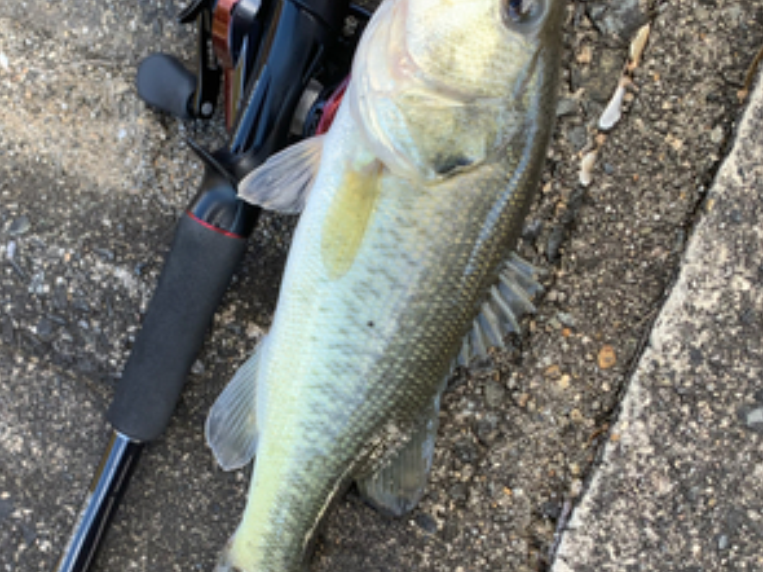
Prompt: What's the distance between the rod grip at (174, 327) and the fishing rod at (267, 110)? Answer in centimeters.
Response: 9.4 cm

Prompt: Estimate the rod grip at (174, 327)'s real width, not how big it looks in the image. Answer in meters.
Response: Roughly 0.025 m.

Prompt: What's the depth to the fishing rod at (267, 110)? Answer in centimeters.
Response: The camera is 32.9 cm from the fishing rod at (267, 110).

